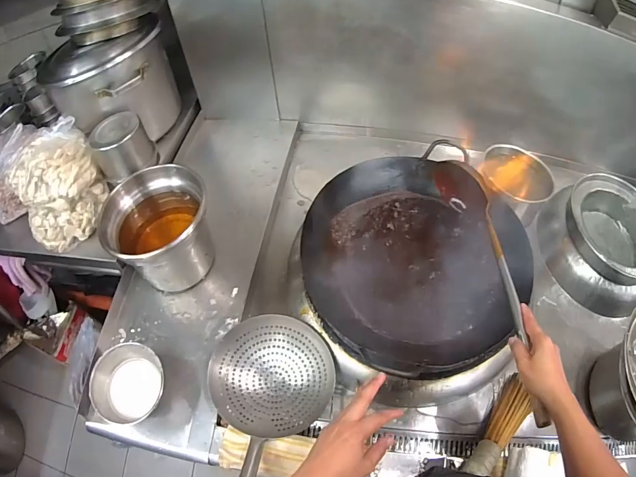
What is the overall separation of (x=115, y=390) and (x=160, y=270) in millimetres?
265

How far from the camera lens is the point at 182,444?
0.68 meters

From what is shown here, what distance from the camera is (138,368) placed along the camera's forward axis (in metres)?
0.69

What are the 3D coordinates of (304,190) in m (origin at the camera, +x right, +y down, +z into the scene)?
(-0.037, -0.127, 1.077)

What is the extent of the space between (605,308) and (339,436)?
74.1 cm

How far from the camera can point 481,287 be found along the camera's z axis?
28.57 inches

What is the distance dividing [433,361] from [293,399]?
299 millimetres

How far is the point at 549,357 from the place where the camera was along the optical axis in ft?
1.58

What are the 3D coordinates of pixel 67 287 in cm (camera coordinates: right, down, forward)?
(-106.6, 17.9, 148.2)

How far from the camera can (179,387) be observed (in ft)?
2.42

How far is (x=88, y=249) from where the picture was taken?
0.89 m

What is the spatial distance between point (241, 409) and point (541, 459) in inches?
22.58

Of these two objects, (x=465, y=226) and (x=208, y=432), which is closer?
(x=208, y=432)

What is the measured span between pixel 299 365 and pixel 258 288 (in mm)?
228

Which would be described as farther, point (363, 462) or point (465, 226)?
point (465, 226)

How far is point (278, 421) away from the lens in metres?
0.71

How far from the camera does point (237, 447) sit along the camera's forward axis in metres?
0.66

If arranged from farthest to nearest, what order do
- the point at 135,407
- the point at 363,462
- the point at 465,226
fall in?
the point at 465,226 → the point at 135,407 → the point at 363,462

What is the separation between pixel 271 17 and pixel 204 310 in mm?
728

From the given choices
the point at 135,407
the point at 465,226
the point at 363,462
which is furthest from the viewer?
the point at 465,226

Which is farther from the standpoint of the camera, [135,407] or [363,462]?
[135,407]

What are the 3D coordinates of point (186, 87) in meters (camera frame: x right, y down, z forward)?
(-0.381, -0.449, 1.092)

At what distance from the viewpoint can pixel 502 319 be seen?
65.5 cm
